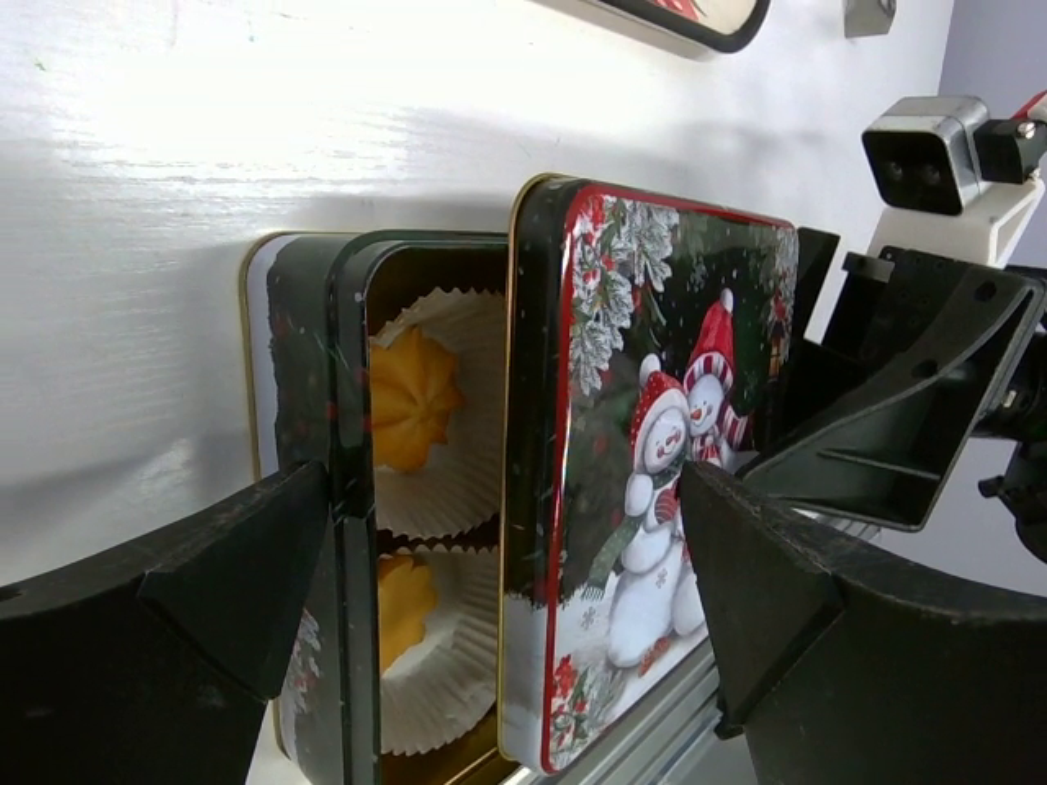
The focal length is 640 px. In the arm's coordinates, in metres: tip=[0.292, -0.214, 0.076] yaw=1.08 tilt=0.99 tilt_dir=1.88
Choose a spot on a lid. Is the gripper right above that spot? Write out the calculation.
Lid: pixel (651, 301)
Where the gripper would land: (367, 426)
Offset right in the picture ≈ 0.052 m
Offset up in the picture ≈ 0.037 m
Picture right, in the arm's axes = (cos(yaw), sin(yaw)) = (cos(1.08), sin(1.08)) = (0.471, 0.882)
Picture up, in the arm's axes = (-sin(yaw), cos(yaw)) = (-0.882, 0.471)
Move = offset right × picture right + offset up × picture up = 0.052 × (0.471, 0.882) + 0.037 × (-0.882, 0.471) = (-0.008, 0.063) m
Target = tip + move = (0.292, -0.214) + (-0.008, 0.063) = (0.284, -0.151) m
Length of the move = √((-0.008)² + 0.063²) = 0.064 m
Lined up (within 0.02 m)? 0.064 ≥ 0.02, so no
